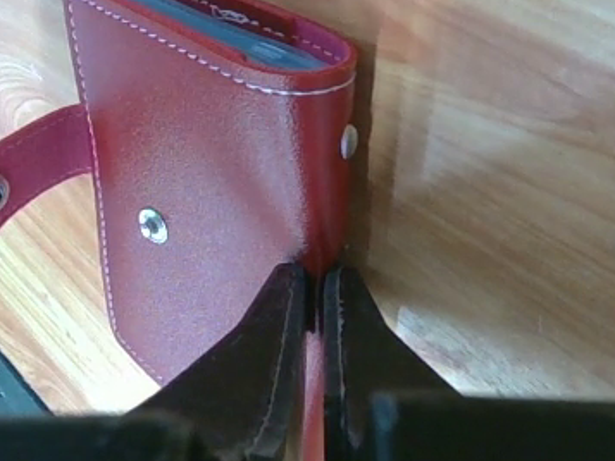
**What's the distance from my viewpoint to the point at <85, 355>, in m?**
Approximately 0.296 meters

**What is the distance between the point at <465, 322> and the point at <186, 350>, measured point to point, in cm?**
Approximately 7.6 centimeters

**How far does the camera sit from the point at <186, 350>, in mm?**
Approximately 182 millimeters

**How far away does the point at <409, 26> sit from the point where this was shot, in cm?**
Approximately 11.7 centimeters

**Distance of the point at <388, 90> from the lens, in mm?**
Approximately 125 millimeters

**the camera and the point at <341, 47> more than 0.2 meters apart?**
No

